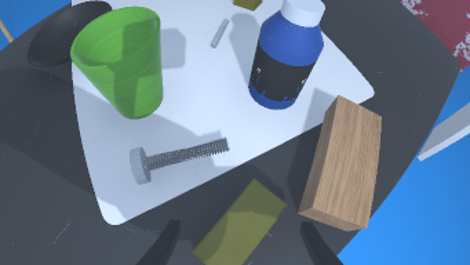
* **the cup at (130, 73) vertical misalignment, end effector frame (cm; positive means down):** -10
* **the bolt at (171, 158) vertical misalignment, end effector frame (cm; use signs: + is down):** -4
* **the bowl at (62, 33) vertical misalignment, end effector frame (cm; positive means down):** -20
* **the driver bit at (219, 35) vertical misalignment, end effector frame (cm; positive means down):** -16
